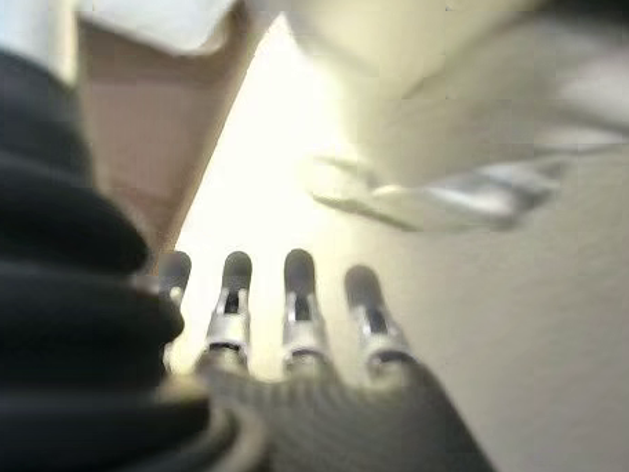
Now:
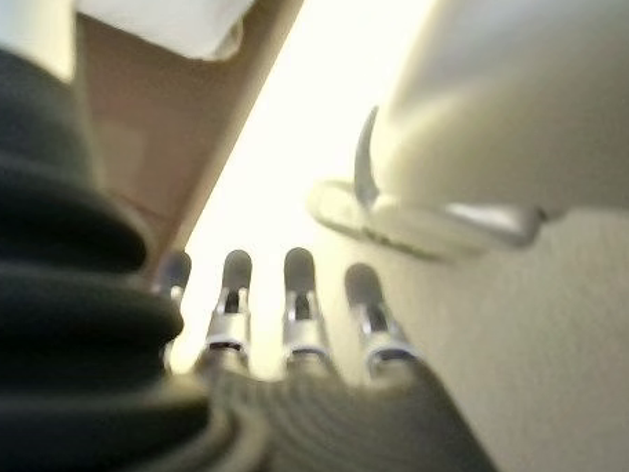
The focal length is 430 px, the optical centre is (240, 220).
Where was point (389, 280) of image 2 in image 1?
[384, 260]
